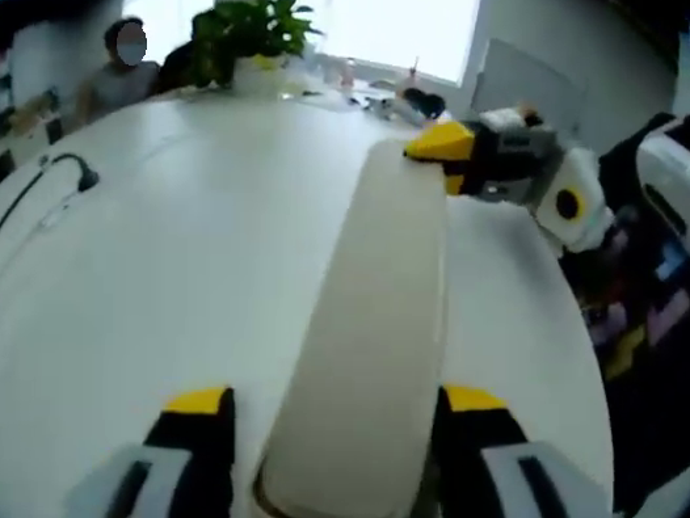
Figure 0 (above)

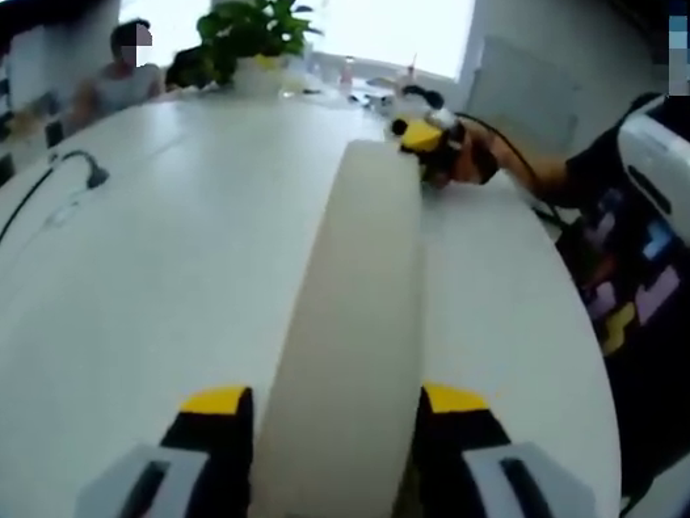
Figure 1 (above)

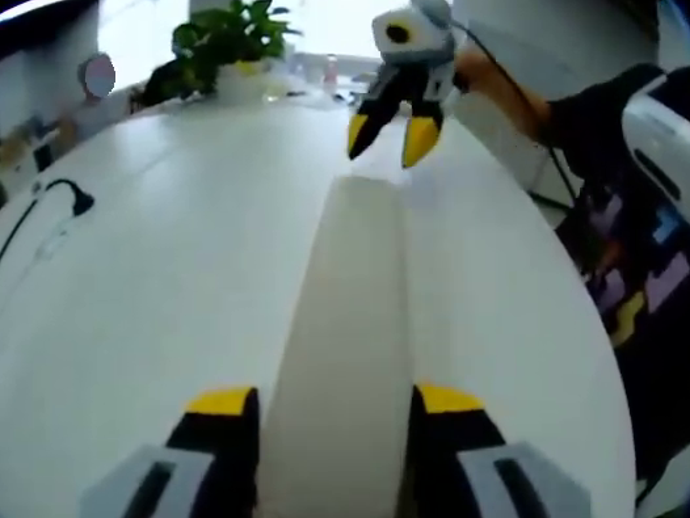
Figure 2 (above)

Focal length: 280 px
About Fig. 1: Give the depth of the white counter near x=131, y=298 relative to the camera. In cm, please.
14.1 centimeters
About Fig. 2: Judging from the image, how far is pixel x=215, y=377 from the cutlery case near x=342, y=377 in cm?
7.1 centimeters
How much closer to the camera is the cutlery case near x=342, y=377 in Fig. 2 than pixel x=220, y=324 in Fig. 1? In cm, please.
4.1 centimeters
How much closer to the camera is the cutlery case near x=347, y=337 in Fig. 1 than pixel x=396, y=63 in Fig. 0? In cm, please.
173.8 centimeters
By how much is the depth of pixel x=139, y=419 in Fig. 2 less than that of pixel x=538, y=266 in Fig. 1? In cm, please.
14.1 centimeters
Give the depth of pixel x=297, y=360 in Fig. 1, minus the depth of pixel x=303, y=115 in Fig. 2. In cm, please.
-44.8 centimeters
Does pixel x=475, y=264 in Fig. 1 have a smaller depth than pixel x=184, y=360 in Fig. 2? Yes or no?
no
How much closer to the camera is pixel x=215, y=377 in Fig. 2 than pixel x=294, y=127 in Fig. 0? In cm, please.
33.2 centimeters
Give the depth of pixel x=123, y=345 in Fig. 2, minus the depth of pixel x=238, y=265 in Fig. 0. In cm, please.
-5.5 centimeters
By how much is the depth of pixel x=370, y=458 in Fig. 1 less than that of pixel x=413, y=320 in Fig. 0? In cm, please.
2.7 centimeters
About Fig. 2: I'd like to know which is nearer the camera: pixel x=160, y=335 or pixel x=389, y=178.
pixel x=160, y=335
